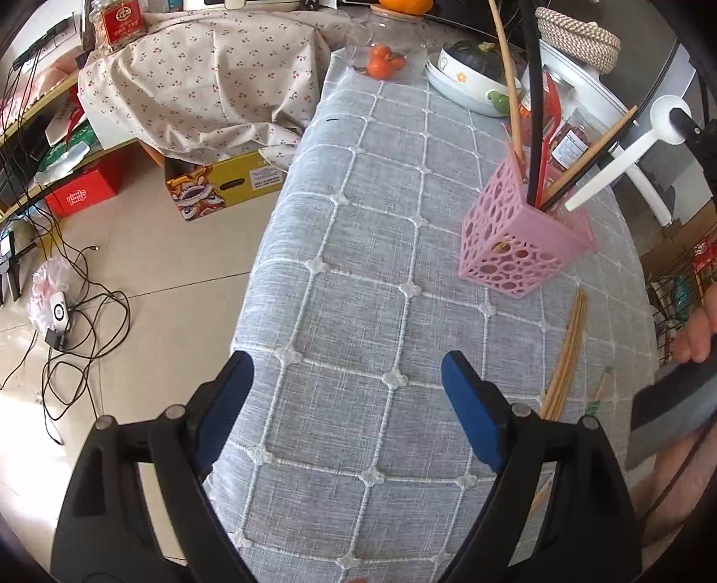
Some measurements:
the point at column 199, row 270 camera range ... 21 in.
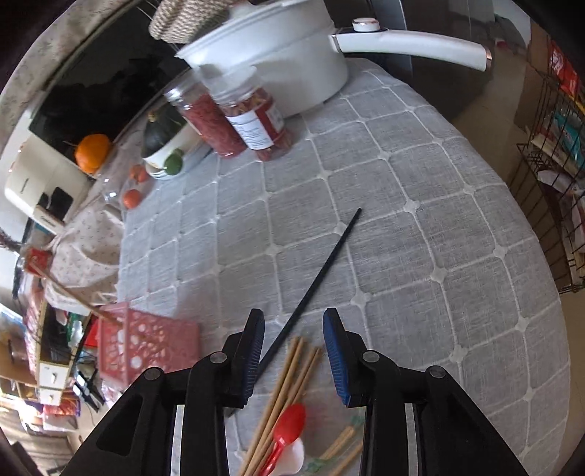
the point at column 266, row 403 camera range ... 7 in.
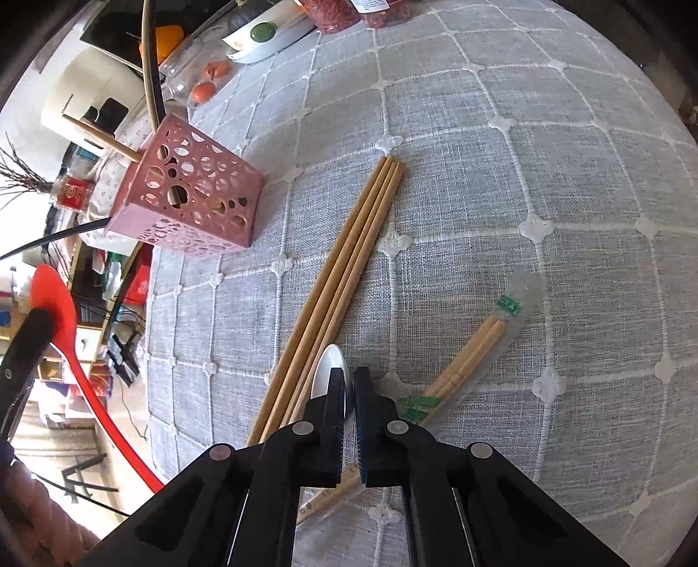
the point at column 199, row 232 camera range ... 6 in.
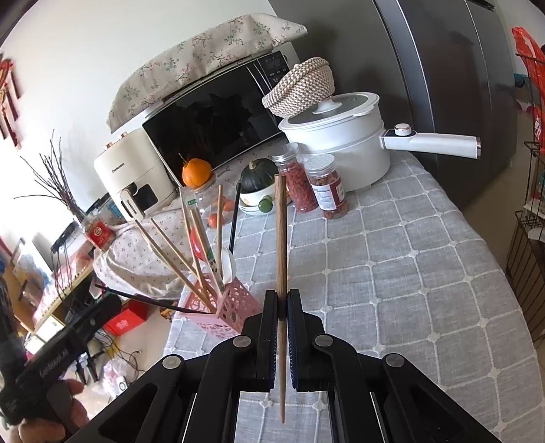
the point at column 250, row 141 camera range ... 26 in.
